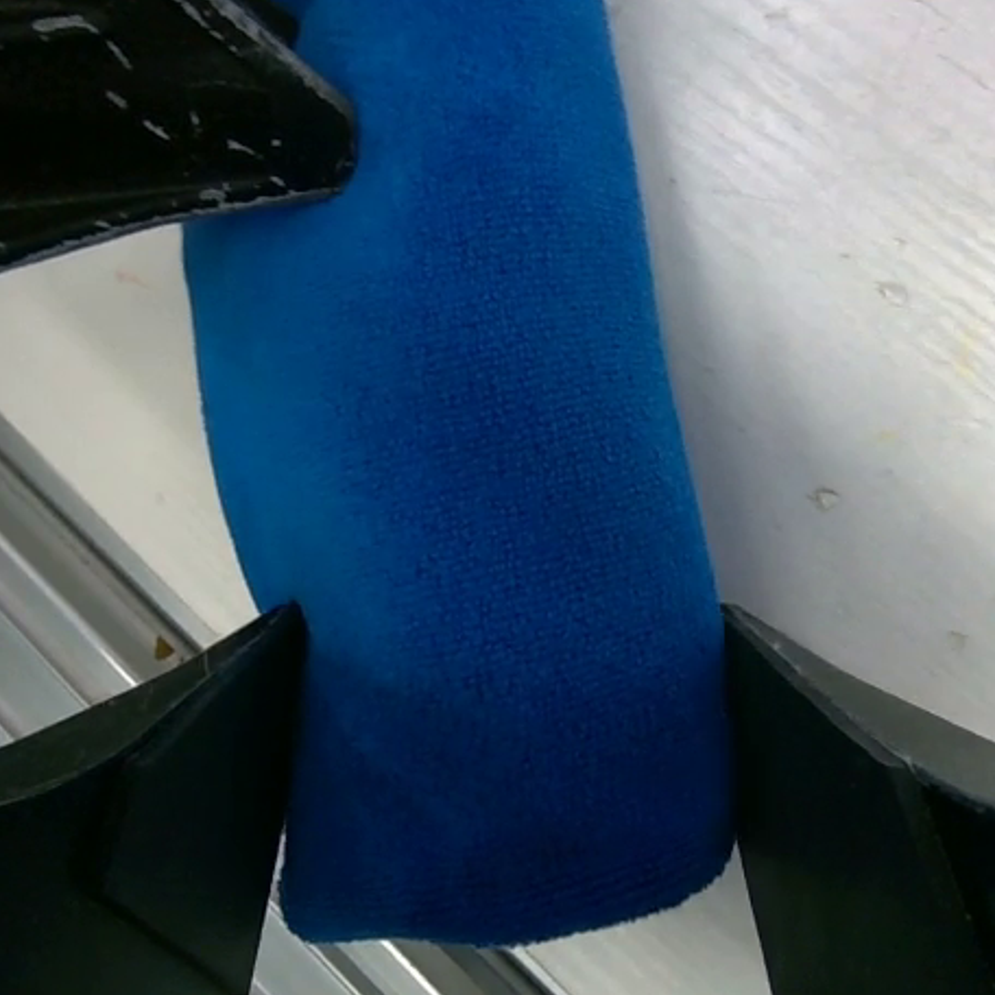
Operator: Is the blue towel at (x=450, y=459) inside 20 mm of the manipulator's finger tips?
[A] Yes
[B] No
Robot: B
